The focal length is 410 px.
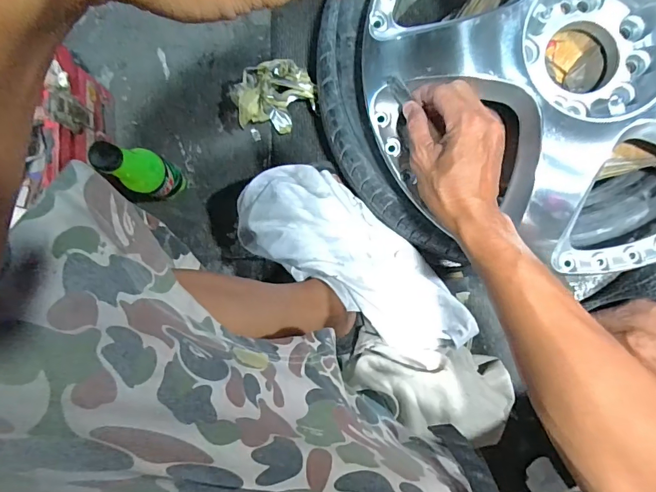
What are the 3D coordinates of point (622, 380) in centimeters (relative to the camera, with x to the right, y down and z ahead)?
(18.9, 8.6, 26.4)

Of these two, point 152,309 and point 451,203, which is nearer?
point 152,309

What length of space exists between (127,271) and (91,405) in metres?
0.072

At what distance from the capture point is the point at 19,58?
0.349 feet

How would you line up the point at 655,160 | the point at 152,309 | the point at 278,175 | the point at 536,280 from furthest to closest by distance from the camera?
1. the point at 278,175
2. the point at 655,160
3. the point at 536,280
4. the point at 152,309

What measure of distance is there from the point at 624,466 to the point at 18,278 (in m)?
0.349

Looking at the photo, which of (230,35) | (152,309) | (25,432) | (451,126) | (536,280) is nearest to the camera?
(25,432)

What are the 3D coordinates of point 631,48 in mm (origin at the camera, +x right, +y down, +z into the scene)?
(310, -202, 420)

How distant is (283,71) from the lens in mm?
579

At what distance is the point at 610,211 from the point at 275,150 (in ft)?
1.486

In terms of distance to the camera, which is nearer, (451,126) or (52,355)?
(52,355)

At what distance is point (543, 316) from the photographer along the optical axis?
0.984 feet

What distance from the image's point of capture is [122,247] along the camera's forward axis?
0.721 ft

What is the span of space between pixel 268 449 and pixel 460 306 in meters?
0.357

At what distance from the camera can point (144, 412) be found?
19.7 cm

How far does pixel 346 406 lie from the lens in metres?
0.316

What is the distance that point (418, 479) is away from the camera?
0.265 m

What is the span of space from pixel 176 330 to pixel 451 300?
0.364 metres

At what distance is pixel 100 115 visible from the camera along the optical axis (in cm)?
59.4

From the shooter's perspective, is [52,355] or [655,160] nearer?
[52,355]

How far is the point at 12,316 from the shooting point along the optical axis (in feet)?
0.571

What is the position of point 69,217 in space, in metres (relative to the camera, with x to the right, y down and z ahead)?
(-0.127, -0.014, 0.201)

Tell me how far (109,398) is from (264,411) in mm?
93
